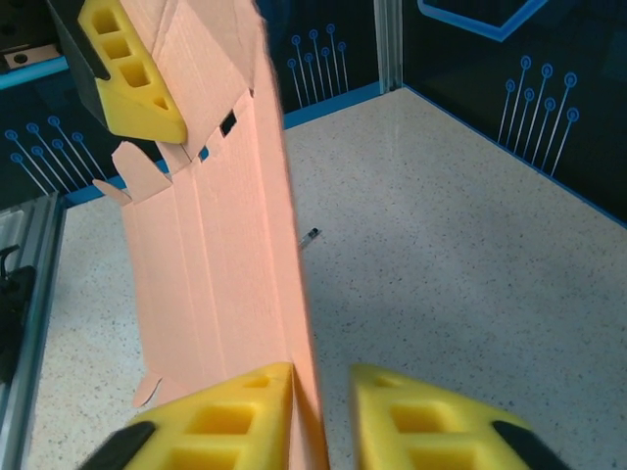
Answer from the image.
- As seen in the photo, which lies farther from the camera: the table located at x=421, y=255 or the spot at pixel x=168, y=265?
- the table located at x=421, y=255
- As seen in the photo, which lies farther from the camera: the card located at x=216, y=245 or the spot at pixel x=493, y=325?
- the spot at pixel x=493, y=325
- As seen in the photo, which lies farther from the camera: the spot at pixel x=522, y=360 or the spot at pixel x=106, y=330?
- the spot at pixel x=106, y=330
- As seen in the photo, which lies farther from the camera: the spot at pixel x=431, y=355 or the spot at pixel x=300, y=51?
- the spot at pixel x=300, y=51
